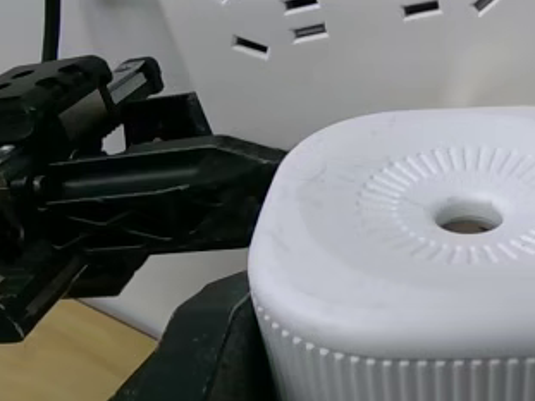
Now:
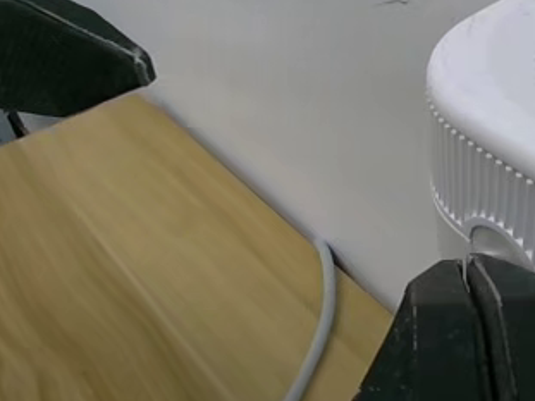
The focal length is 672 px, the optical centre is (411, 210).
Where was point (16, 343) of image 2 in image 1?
out of view
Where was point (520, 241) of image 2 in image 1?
moved
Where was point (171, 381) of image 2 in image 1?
out of view
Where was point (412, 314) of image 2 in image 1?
on the gripper
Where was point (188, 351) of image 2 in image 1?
out of view
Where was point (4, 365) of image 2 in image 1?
out of view
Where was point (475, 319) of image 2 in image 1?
on the gripper
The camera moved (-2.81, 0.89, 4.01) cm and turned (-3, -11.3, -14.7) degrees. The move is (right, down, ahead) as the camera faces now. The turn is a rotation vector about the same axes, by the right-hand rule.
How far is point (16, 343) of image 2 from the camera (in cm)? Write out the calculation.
Match in image 1: out of view, so can't triangulate
Depth ≈ 38.2 cm
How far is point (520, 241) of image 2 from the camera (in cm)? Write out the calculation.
Match in image 1: it moved, so can't triangulate
Depth ≈ 9.2 cm
